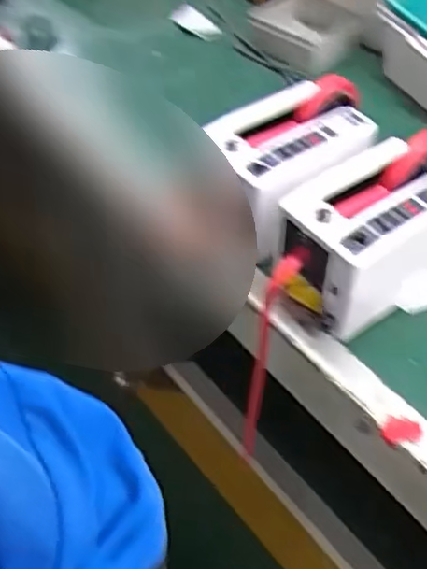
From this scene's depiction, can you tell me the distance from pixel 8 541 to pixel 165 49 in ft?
3.76

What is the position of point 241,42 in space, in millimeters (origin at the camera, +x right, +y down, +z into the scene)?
(57, -468, 1269)

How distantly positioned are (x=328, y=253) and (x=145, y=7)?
85.1 centimetres

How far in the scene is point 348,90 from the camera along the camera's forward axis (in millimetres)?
918

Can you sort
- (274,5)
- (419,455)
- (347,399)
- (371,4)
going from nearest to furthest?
(419,455) < (347,399) < (371,4) < (274,5)

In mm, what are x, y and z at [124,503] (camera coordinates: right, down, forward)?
(-48, 121, 370)

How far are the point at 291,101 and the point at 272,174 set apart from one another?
14.8cm

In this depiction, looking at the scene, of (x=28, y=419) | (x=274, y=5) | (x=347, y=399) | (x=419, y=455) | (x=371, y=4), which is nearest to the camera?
(x=28, y=419)

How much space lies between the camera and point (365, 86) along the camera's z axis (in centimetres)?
108.9

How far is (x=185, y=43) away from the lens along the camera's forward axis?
4.225 ft

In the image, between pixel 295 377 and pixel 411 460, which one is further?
pixel 295 377

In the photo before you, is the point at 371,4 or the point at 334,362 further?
the point at 371,4

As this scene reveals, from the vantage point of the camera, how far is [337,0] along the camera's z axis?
125.3cm

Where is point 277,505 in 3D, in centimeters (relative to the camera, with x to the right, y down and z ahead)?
(13.0, 44.5, 130.1)

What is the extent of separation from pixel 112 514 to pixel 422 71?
1.03 metres

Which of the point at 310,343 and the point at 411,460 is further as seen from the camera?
the point at 310,343

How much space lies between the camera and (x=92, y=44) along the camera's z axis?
1.32 m

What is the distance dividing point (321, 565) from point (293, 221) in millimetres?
785

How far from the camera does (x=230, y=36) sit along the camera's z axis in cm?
128.1

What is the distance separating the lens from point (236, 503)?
4.422 ft

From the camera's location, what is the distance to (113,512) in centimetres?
36.5

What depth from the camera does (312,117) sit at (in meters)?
0.87

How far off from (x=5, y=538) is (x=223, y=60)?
1.12 m
